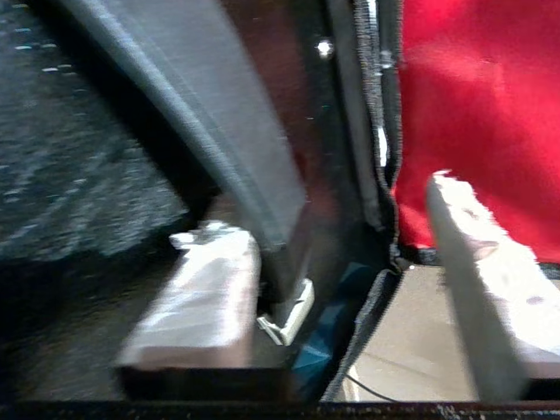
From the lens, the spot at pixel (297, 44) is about 5 in away.
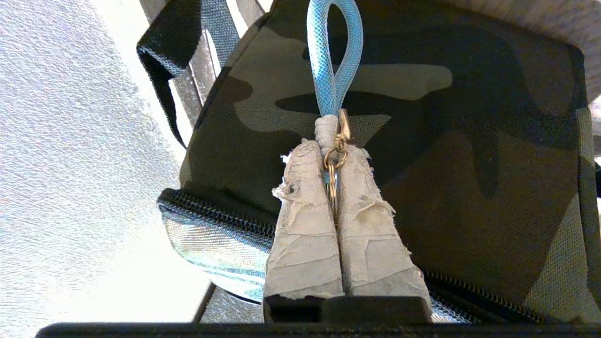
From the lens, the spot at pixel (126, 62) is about 8 in away.
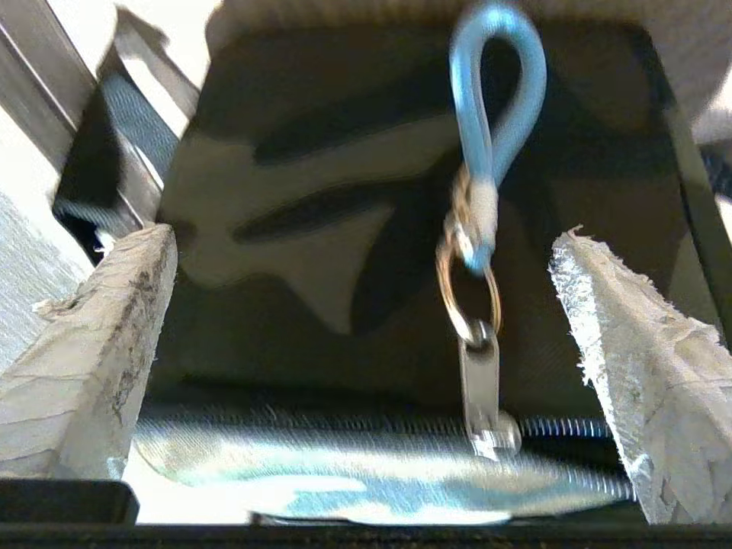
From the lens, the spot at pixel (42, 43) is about 9 in away.
